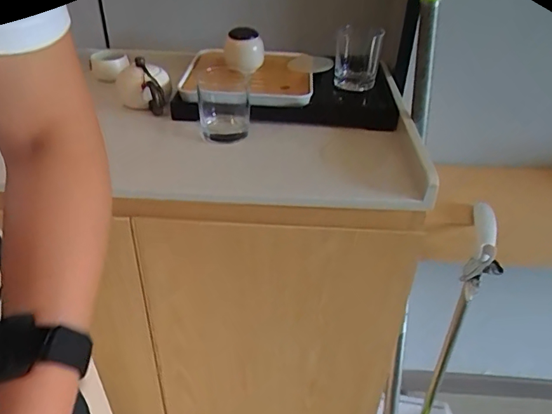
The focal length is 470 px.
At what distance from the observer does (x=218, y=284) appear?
686mm

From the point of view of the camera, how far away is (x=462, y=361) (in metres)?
1.775

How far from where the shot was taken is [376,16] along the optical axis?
757 millimetres

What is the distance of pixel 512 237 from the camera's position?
108.9 centimetres

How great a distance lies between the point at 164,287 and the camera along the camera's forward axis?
0.689 meters

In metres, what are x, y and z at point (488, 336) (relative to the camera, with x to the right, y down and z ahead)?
(0.728, 0.444, 1.608)

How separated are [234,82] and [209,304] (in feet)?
1.067

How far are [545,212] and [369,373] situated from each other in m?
0.521

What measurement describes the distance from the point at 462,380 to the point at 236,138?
1079 mm

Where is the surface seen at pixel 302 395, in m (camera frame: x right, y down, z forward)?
(0.042, 0.307, 0.764)

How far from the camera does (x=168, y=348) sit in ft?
2.391

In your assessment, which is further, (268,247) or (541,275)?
(541,275)

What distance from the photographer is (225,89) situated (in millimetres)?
635

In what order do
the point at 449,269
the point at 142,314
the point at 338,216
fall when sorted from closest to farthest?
the point at 338,216 → the point at 142,314 → the point at 449,269

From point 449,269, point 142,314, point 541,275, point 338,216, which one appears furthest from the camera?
point 541,275

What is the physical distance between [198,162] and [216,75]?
5.54 inches

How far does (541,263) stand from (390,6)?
0.700 metres

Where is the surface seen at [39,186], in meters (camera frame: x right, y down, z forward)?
(-0.148, -0.013, 0.294)

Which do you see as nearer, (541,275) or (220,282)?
(220,282)

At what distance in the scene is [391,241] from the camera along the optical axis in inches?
22.45

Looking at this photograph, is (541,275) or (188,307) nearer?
(188,307)

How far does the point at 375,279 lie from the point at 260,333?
222mm

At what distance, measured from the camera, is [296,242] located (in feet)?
1.984
